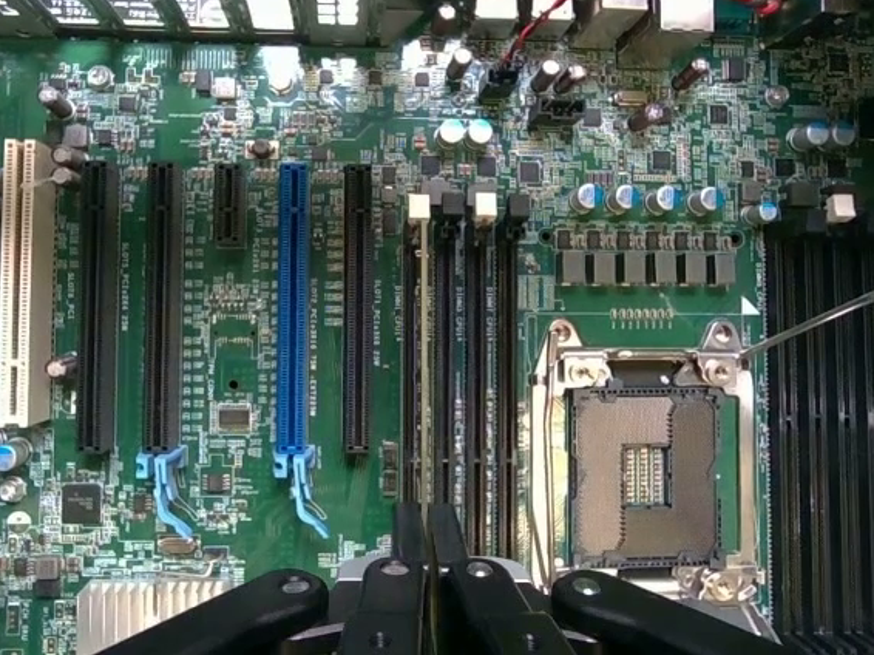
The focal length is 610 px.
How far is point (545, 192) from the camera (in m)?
0.20
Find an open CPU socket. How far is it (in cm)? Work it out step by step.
Location: (650, 456)
Opposite edges: (643, 349), (643, 578)
Apparent size = 578 - 349 = 229 px
True size ~ 7.5 cm
Depth = focal length * true size / apparent size = 610 * 7.5 / 229 = 20.0 cm
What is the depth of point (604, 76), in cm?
20.8
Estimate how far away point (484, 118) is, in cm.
20.5
